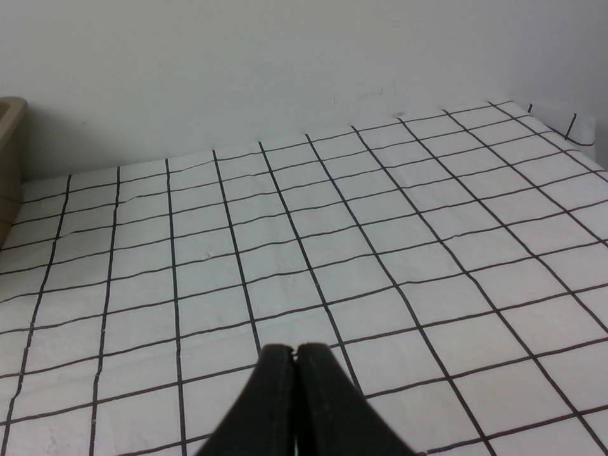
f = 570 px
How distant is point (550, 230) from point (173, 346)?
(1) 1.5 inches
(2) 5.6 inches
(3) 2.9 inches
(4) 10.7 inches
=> 4
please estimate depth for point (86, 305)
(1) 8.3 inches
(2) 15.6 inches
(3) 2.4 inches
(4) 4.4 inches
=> 2
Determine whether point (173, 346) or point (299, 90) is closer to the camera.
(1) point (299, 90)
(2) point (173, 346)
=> 2
